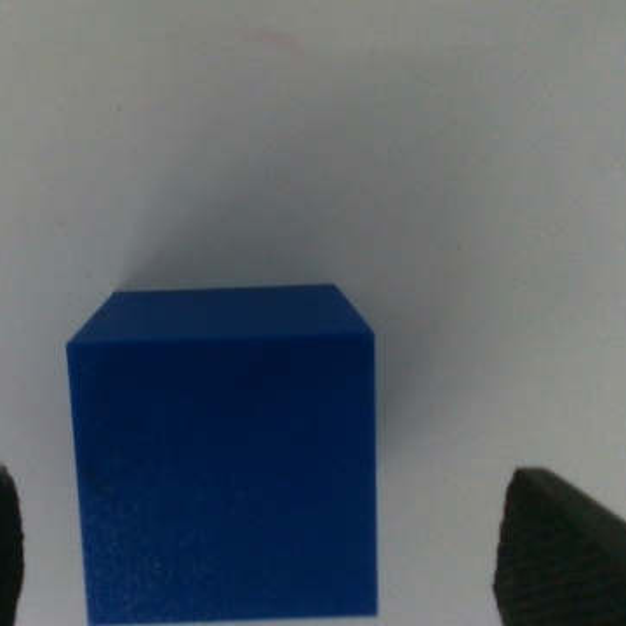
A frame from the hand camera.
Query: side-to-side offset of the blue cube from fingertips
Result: 7 millimeters to the left
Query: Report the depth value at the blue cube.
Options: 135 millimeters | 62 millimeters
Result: 135 millimeters
